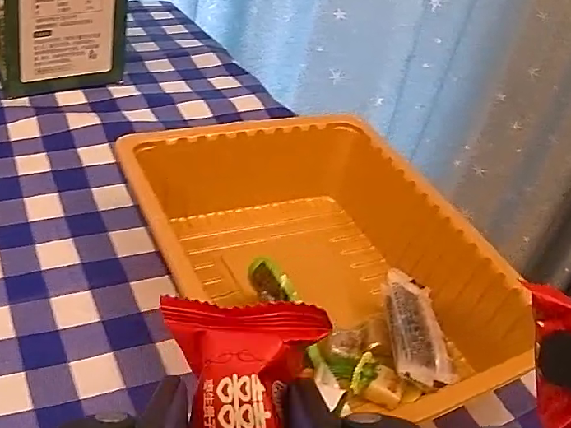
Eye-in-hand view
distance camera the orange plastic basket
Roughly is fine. The estimated depth of the orange plastic basket from the camera is 0.52 m.
